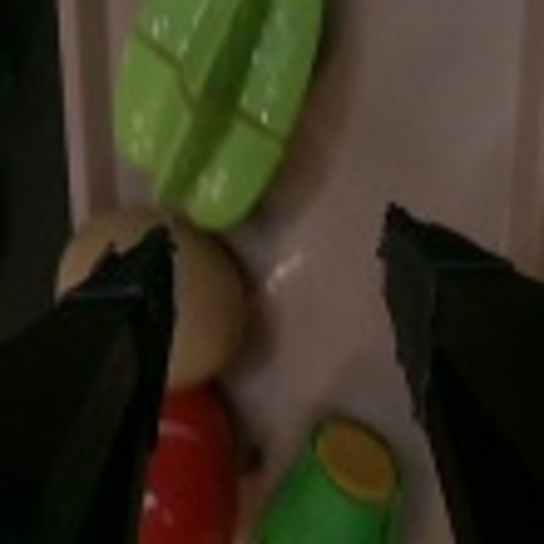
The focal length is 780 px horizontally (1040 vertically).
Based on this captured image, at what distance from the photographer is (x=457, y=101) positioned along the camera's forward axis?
0.700ft

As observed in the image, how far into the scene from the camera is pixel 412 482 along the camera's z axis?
26.2 centimetres

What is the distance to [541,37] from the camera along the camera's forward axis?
0.197 metres

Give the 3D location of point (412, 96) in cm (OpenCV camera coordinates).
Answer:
(3.9, -3.7, 21.6)

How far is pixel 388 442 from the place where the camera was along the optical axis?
0.258 metres

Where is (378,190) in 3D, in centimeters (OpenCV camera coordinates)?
(3.1, -1.8, 22.9)

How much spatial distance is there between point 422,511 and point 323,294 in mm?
66

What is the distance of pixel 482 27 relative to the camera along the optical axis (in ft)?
0.669

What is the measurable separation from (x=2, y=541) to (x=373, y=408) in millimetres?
192

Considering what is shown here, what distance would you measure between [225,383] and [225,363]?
25 mm

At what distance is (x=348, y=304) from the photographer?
0.244m

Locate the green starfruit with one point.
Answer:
[225,42]

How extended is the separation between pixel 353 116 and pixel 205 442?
3.49 inches

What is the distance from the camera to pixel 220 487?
0.825ft

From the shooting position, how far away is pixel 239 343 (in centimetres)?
26.0
